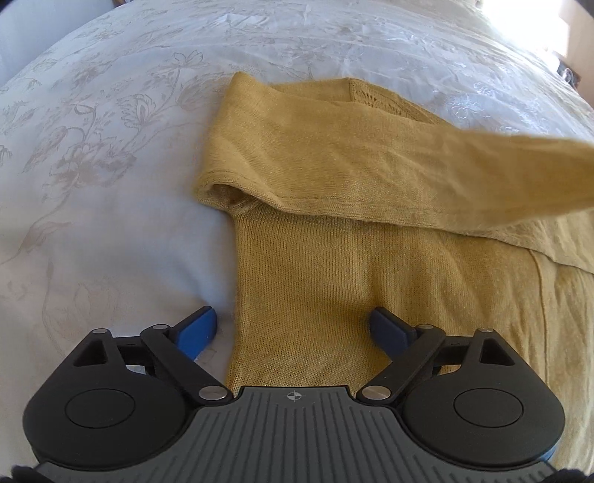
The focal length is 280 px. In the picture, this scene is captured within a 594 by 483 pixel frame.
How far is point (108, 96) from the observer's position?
0.208 metres

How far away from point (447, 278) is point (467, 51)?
1.949 ft

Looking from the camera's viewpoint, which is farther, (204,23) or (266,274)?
(204,23)

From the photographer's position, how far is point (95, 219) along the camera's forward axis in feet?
0.477

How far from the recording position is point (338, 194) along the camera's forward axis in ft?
0.509

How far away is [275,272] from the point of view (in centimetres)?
13.4

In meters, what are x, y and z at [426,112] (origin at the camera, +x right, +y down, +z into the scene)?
(0.126, -0.129, 0.218)

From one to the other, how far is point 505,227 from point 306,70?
22.9 cm

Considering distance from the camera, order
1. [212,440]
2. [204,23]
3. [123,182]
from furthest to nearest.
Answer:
[204,23], [123,182], [212,440]

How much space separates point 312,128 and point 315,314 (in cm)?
13.3

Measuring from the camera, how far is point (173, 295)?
12.7 centimetres

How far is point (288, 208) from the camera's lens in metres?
0.145

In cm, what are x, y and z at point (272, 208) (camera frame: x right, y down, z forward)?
(-1.2, -2.1, 15.1)

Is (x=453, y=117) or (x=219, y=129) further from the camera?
(x=453, y=117)

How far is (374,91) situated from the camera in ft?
0.727

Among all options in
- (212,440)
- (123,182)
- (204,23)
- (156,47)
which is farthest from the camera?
(204,23)

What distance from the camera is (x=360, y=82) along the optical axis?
0.224 meters

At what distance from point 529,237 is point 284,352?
0.195 metres

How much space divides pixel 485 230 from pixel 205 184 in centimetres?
17.7

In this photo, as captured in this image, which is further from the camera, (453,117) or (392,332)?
(453,117)

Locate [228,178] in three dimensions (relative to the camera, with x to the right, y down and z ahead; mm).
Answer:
(-33, -35, 135)

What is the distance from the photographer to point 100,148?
0.567 ft

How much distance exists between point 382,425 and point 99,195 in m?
0.200
